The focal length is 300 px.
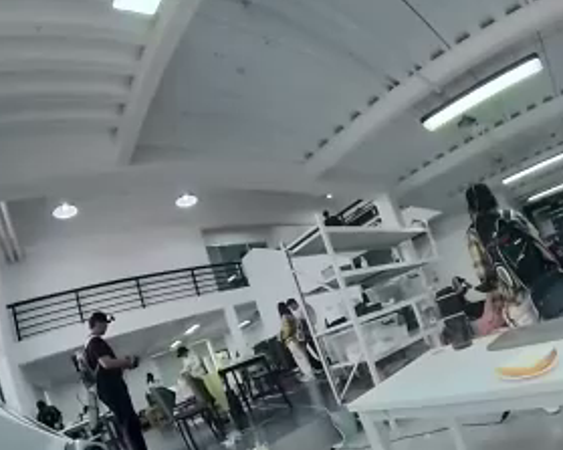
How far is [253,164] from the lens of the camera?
11.098ft

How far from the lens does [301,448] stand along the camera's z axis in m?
2.19

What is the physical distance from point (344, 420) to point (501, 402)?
215.9 centimetres

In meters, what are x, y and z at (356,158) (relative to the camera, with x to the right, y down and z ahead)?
(0.865, -0.830, 3.814)

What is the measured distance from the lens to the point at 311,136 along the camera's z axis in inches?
128.62

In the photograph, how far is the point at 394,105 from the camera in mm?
2710

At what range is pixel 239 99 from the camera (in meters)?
2.60

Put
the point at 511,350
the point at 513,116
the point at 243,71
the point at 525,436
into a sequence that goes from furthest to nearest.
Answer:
the point at 513,116 > the point at 243,71 > the point at 525,436 > the point at 511,350

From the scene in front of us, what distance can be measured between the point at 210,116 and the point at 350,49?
118.0 centimetres

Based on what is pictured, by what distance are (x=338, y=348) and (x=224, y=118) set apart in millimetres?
2237

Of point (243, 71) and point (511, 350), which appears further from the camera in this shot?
point (243, 71)

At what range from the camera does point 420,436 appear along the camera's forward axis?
1683mm

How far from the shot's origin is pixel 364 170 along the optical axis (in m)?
4.16

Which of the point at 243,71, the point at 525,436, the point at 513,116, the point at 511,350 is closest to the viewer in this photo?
the point at 511,350

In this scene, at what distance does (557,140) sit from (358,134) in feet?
11.93

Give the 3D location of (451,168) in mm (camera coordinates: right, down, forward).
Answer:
(2320, -928, 4087)

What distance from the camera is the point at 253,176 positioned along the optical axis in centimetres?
345.7

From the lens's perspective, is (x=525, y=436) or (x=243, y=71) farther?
(x=243, y=71)

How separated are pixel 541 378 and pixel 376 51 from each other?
254.0 cm

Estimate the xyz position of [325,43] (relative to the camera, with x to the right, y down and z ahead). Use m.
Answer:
(0.240, -1.310, 2.216)

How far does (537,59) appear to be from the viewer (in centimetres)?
185.3

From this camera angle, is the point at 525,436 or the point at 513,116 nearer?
the point at 525,436

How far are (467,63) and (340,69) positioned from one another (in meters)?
0.99
